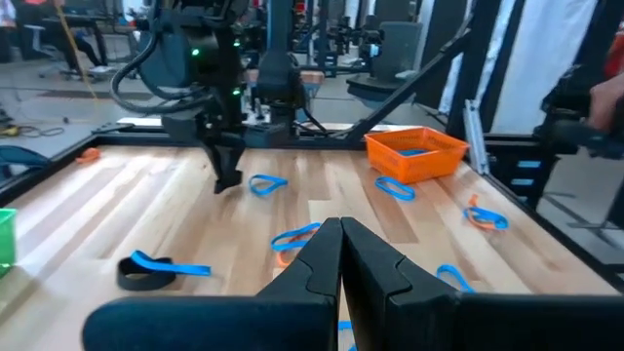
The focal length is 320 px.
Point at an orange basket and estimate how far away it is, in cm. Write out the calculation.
Position in the image: (414, 169)
Edge pixels: (370, 161), (467, 147)
Size in the image = sqrt((467 - 370)^2 + (161 - 147)^2) = 98 px
Real size ≈ 16.7 cm
Depth = focal length * real size / size in the image = 320 * 16.7 / 98 = 54.5 cm
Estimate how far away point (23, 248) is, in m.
0.346
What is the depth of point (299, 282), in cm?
6.2
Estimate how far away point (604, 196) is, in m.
2.289
